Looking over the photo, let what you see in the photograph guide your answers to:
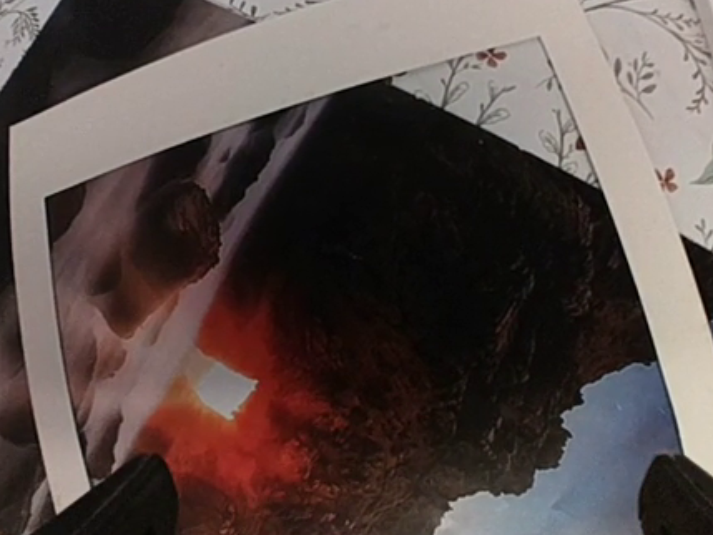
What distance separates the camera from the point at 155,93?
25.7 centimetres

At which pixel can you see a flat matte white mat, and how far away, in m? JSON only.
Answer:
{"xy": [295, 65], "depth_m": 0.245}

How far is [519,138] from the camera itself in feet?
0.733

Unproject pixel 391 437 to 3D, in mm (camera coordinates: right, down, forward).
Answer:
(13, 67, 215)

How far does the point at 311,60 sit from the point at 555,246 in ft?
0.442

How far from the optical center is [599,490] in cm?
19.6

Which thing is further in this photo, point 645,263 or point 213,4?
point 213,4

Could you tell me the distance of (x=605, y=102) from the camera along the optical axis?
21.6 centimetres

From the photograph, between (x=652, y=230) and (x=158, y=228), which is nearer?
(x=652, y=230)

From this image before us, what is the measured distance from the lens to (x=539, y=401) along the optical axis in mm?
206

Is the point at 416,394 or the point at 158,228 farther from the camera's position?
the point at 158,228

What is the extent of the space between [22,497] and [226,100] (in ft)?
0.738

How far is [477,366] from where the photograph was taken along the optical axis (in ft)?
0.696

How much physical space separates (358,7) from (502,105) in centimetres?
8.3

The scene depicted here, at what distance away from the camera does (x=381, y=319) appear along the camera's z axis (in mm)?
222

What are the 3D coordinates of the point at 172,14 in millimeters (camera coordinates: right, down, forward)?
(-98, -129, 264)

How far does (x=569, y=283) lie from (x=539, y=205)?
0.109ft

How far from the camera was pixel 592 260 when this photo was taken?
0.685 feet
